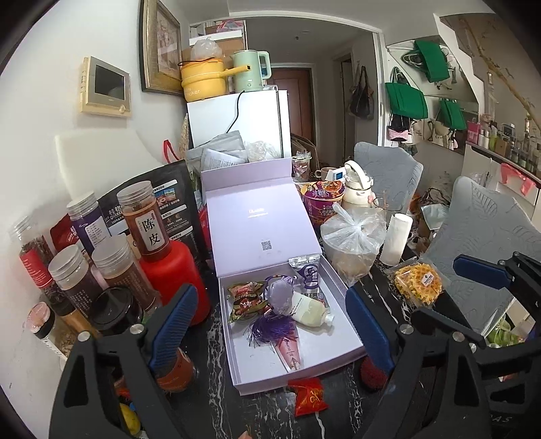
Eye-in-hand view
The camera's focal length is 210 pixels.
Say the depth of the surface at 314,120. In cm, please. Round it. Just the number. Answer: 345
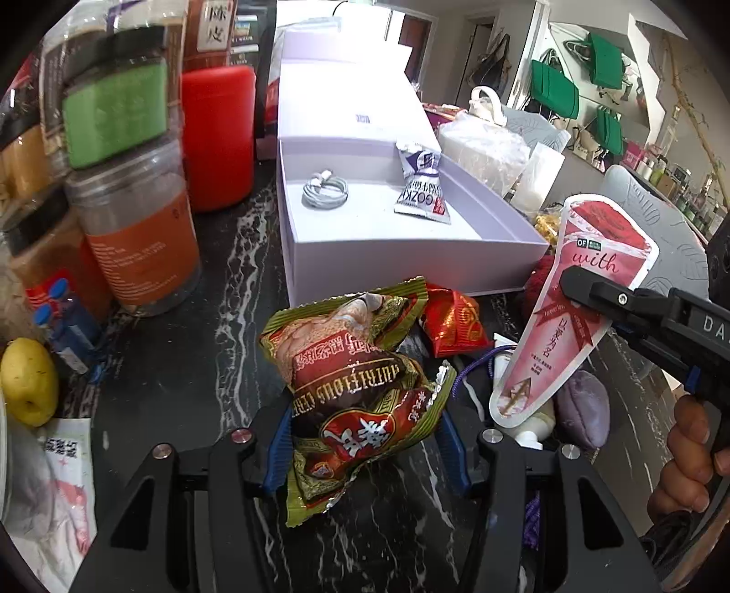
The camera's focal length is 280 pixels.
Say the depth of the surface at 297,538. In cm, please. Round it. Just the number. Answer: 10
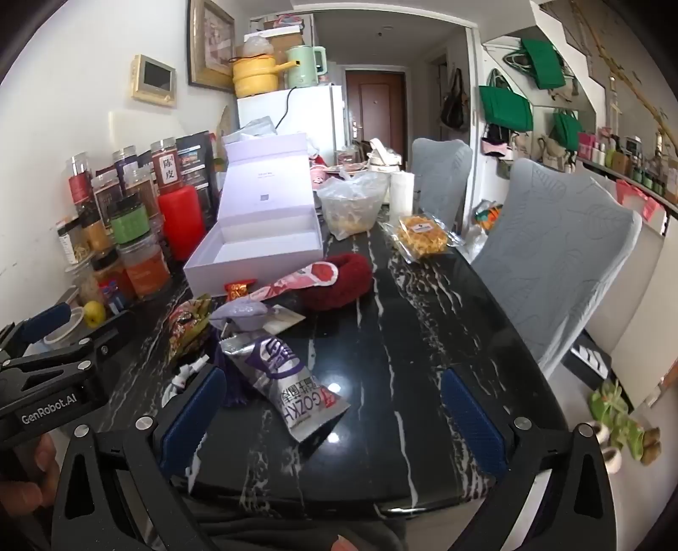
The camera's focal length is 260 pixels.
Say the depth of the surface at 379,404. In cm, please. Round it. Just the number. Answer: 23
